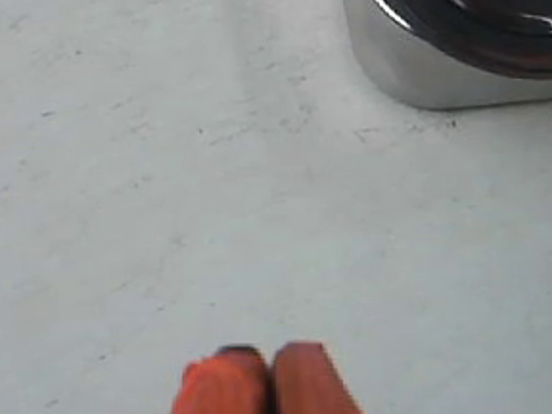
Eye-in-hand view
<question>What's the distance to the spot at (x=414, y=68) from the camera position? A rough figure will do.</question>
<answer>approx. 27 centimeters</answer>
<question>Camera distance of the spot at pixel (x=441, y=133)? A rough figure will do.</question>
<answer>approx. 31 centimeters</answer>
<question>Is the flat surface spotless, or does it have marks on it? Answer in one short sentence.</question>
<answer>It has small dark marks and scuffs on it.</answer>
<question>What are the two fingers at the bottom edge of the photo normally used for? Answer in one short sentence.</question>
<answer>They are used for gripping and picking up objects.</answer>
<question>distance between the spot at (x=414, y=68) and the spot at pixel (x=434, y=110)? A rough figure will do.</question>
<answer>approx. 5 centimeters</answer>
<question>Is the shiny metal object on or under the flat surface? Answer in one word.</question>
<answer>On</answer>
